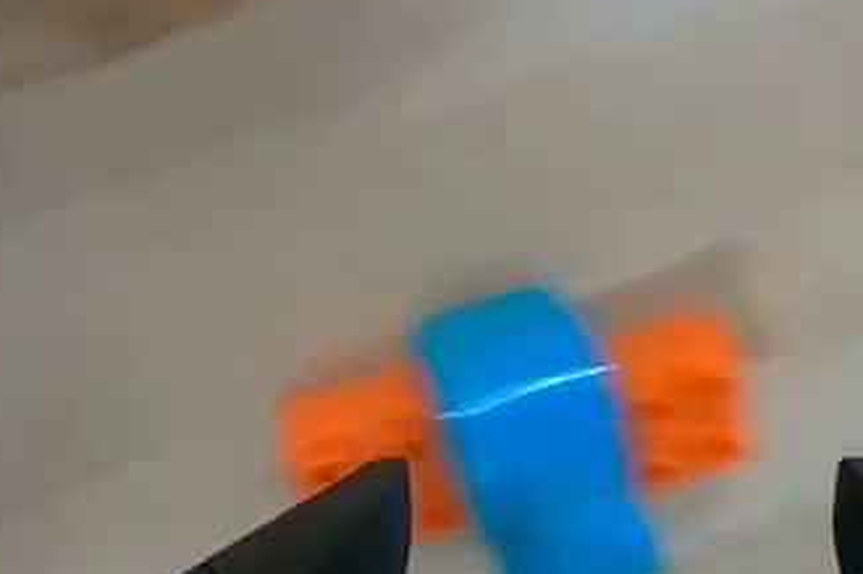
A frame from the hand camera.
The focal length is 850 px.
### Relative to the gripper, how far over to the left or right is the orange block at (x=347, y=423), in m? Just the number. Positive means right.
-0.052

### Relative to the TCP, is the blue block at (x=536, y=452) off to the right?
no

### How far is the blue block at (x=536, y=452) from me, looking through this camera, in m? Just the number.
0.157

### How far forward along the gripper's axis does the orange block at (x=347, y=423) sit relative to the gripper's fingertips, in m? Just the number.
0.058

